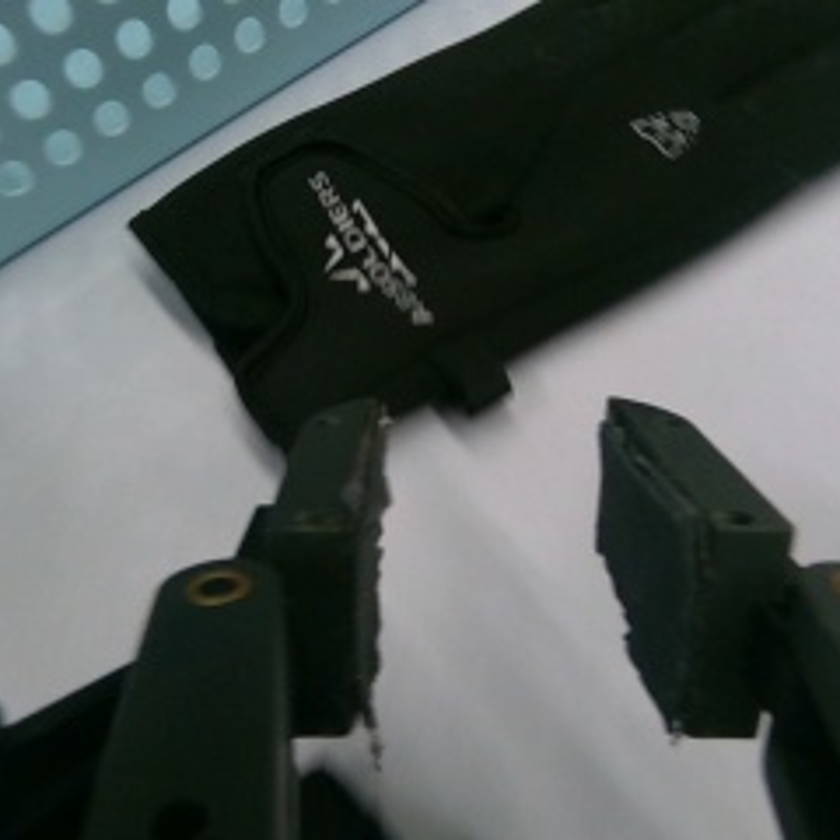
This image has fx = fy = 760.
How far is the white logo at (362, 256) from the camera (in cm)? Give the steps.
Physical span: about 1.6 cm
Opposite edges: (329, 279), (387, 239)
Span in pixels = sqrt((387 - 329)^2 + (279 - 239)^2) = 70 px
Distance = focal length * physical span / span in pixels = 760 * 1.6 / 70 = 17.4 cm
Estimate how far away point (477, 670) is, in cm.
14.4
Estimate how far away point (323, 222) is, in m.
0.18
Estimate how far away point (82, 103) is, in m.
0.19
